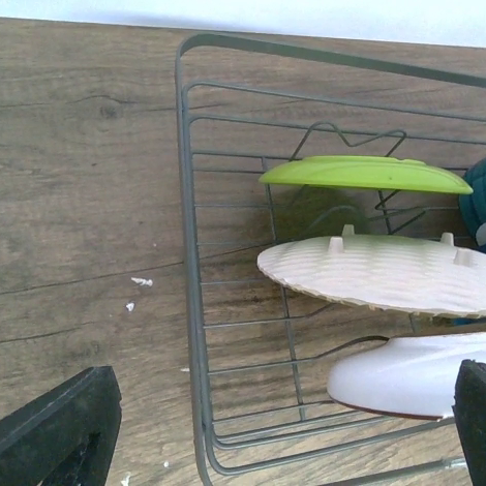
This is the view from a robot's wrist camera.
Prompt: Would someone who claims the ribbed cream plate at x=387, y=273 lies right of the image centre be mistaken?
Options: no | yes
Response: no

Prompt: Rotate the picture 90 degrees clockwise: which edge, top or bottom, is the ribbed cream plate at x=387, y=273 now closer to?
Options: bottom | top
Response: bottom

Prompt: Which edge of the photo, left or right, is the lime-green plate at x=332, y=171 nearer to?
Options: left | right
Response: right

Prompt: Suppose you stand behind the camera facing the same way. Which shoulder, left or right, is the lime-green plate at x=332, y=171 closer to?
Options: right | left
Response: right

